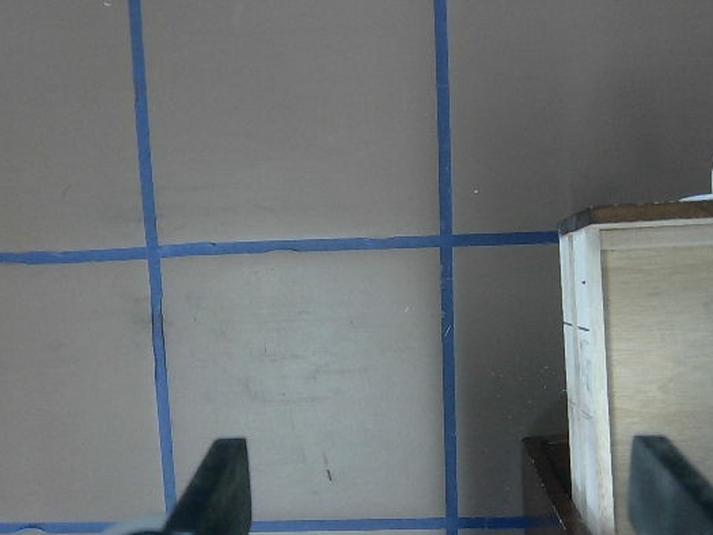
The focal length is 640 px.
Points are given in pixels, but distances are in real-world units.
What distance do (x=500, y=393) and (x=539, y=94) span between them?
23.8 cm

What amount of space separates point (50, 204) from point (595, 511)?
1.519ft

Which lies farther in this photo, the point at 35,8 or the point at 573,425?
the point at 35,8

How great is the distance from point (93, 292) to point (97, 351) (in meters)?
0.05

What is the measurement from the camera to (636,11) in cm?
47.7

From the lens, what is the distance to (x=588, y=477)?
13.96 inches

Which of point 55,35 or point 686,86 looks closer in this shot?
point 686,86

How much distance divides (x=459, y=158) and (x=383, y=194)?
0.07 m

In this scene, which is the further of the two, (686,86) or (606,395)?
(686,86)

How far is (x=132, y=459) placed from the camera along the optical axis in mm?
539

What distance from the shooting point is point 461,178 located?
498 millimetres

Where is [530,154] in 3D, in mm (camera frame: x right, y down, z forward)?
(136, -89, 492)

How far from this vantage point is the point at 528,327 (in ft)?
1.64

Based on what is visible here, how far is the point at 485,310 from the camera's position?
503mm

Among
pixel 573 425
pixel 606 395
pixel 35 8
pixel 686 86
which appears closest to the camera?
pixel 606 395

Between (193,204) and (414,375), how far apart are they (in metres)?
0.23

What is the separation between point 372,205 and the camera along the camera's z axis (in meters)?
0.51

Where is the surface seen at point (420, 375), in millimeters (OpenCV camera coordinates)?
(52, 88, 512)

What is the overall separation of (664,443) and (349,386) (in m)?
0.40

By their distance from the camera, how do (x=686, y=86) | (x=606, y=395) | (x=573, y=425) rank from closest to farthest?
(x=606, y=395) → (x=573, y=425) → (x=686, y=86)

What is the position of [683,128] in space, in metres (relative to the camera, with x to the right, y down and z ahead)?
(0.252, -0.108, 0.479)

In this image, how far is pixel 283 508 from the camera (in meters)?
0.53

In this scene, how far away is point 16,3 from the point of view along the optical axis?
1.708 feet
